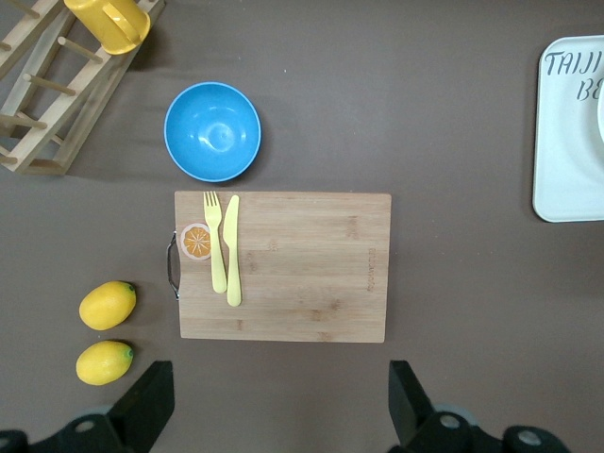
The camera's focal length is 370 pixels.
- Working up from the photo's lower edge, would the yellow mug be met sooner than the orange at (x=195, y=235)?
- No
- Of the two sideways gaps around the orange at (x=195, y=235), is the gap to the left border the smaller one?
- Yes
